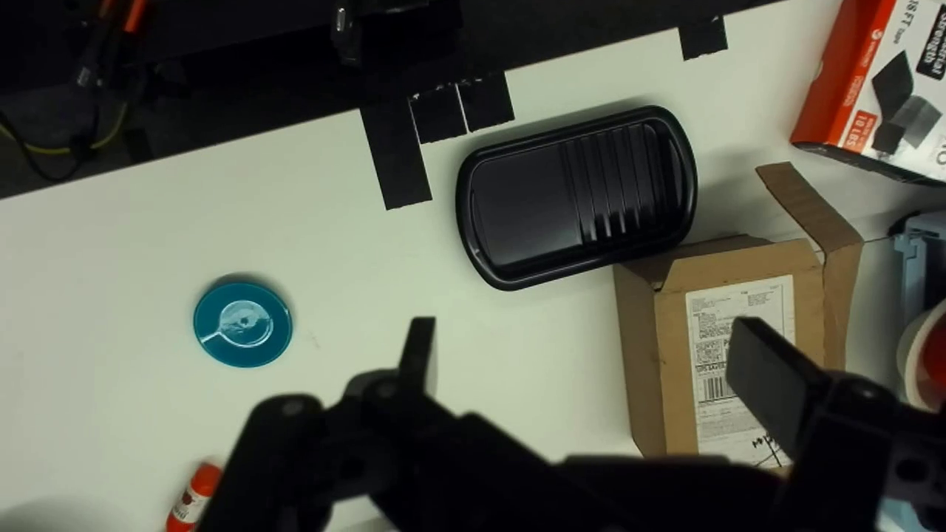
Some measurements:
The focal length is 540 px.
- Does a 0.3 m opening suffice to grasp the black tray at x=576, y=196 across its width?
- yep
